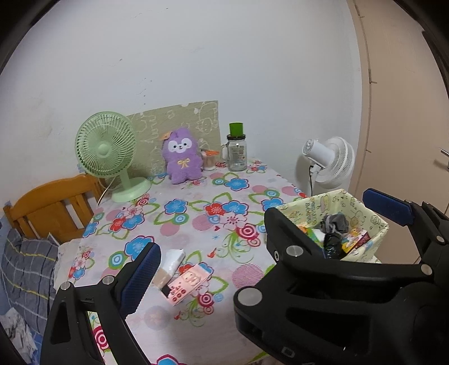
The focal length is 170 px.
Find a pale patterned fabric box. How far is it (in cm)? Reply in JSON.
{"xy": [373, 222], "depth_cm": 24.5}
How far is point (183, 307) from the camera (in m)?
0.237
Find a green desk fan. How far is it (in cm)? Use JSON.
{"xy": [108, 152], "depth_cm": 40.3}
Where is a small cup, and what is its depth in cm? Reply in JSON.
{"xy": [209, 161], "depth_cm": 68.0}
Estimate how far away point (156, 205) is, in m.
0.504
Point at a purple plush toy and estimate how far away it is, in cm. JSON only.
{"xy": [183, 156], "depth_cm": 59.8}
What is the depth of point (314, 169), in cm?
77.8
